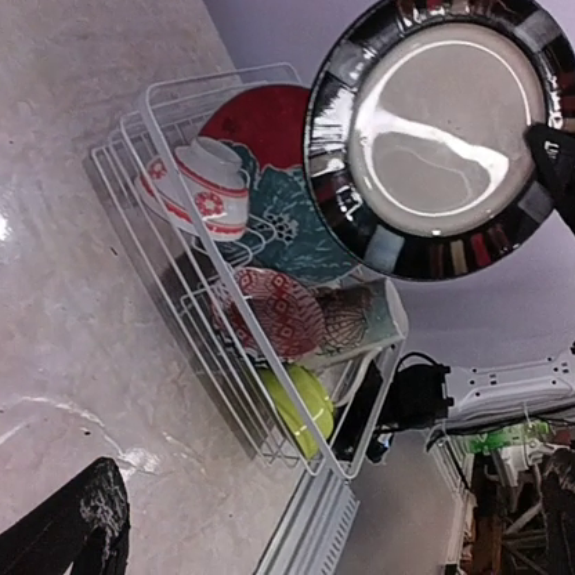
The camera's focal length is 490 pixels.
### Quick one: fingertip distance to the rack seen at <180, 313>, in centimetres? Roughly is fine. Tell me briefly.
My estimate: 41cm.

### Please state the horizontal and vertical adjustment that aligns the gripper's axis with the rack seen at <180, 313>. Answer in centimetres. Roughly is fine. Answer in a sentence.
It's 15cm left and 18cm down in the gripper's frame.

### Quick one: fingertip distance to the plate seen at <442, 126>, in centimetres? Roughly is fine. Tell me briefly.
My estimate: 28cm.

